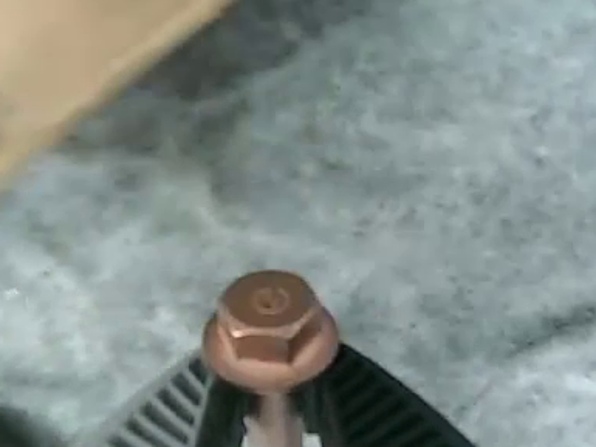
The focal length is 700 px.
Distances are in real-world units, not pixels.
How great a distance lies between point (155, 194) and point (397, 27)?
0.06 m

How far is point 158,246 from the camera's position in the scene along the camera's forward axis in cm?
15.0

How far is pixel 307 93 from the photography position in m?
0.14

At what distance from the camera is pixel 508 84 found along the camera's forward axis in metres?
0.14

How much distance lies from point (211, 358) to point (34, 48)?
7.3cm

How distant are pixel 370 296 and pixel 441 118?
4.0cm

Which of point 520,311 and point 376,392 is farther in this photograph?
point 520,311

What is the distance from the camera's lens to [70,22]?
13.9 cm

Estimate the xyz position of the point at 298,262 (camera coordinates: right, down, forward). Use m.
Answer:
(0.000, 0.008, 0.149)

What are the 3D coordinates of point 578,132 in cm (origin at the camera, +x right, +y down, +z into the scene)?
(5.6, -1.8, 14.0)

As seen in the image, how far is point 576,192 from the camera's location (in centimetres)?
14.3

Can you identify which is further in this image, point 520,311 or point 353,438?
point 520,311

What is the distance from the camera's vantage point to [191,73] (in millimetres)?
142

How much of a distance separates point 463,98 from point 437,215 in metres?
0.02

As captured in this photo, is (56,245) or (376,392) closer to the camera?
(376,392)

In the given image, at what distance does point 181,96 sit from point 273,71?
1.9 centimetres

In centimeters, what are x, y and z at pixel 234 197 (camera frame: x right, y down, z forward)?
(-1.3, -0.5, 14.7)

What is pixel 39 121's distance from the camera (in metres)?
0.14

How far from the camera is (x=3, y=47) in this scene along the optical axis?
0.460 feet

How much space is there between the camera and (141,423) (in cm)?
9.9

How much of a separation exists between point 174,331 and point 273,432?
0.05 metres
